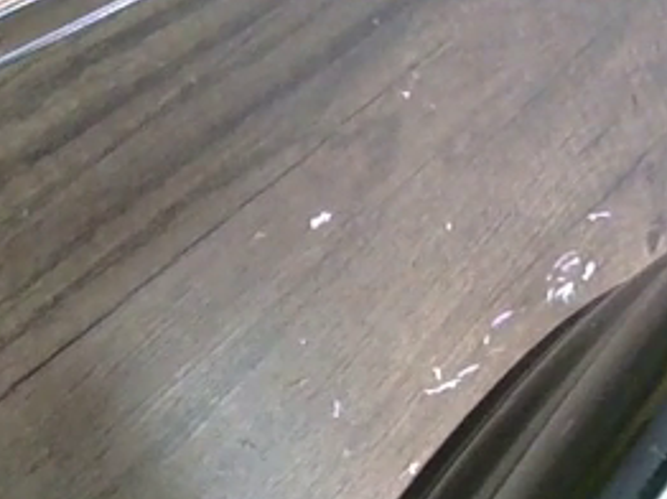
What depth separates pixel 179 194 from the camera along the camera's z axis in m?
0.285

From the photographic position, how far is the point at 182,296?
28.4cm

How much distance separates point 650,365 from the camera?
7.9 centimetres

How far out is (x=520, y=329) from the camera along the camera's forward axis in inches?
15.26

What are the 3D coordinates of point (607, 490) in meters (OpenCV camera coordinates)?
(0.019, 0.017, 0.072)

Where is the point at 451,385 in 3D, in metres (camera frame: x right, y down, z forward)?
(0.041, 0.047, 0.360)

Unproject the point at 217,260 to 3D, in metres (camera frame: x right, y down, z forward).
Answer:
(-0.034, 0.003, 0.294)

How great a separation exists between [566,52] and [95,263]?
23.7cm

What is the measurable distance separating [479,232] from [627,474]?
305 mm

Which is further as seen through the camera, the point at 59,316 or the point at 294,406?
the point at 294,406

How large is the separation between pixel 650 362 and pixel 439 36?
29.9cm

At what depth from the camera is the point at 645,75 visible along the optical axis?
45.9 centimetres

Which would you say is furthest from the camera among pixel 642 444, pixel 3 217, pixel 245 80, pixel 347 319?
pixel 347 319

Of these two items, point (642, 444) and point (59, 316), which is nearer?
point (642, 444)

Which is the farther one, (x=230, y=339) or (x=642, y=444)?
(x=230, y=339)

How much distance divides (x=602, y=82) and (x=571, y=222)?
2.61 inches

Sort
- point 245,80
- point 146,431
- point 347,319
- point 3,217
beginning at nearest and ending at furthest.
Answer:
point 3,217 → point 146,431 → point 245,80 → point 347,319

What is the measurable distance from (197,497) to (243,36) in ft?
0.451

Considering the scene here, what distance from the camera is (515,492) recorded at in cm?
7.7

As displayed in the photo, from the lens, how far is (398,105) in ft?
1.143

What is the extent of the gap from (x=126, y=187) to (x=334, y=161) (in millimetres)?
80

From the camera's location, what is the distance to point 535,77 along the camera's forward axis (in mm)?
403

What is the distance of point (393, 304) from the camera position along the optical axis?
1.123 ft
